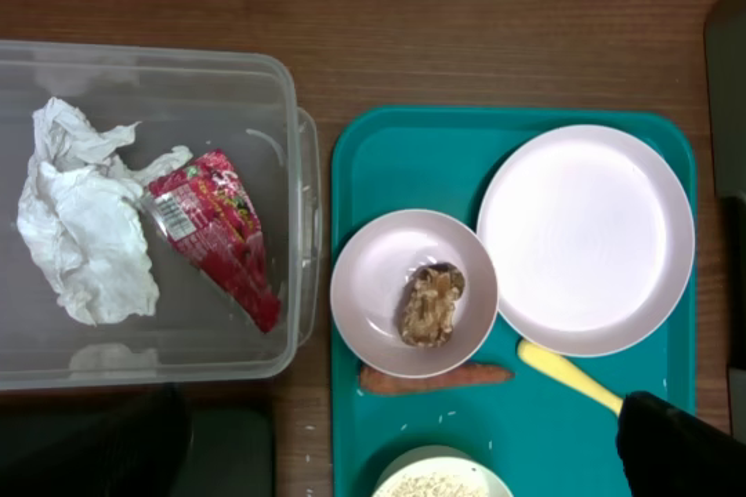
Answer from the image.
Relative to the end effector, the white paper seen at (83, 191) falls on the left.
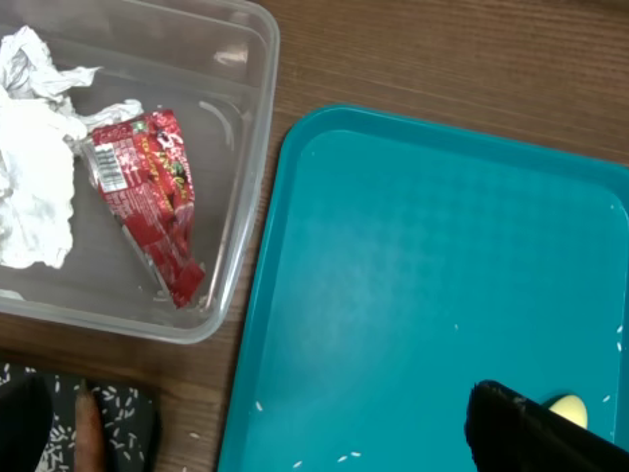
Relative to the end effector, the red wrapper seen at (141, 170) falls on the left.
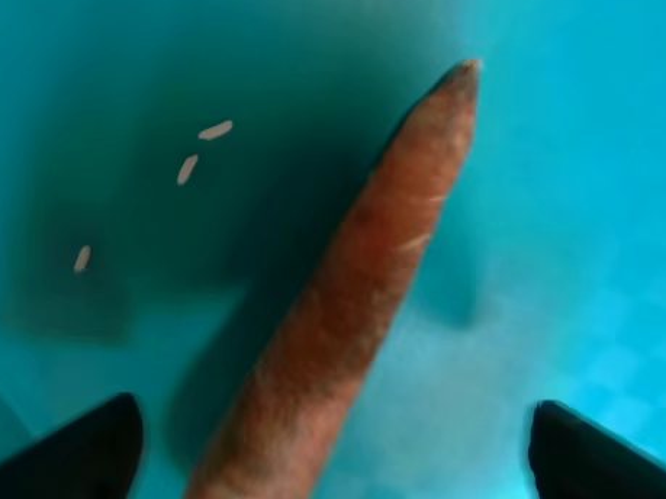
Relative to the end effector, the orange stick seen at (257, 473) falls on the left.
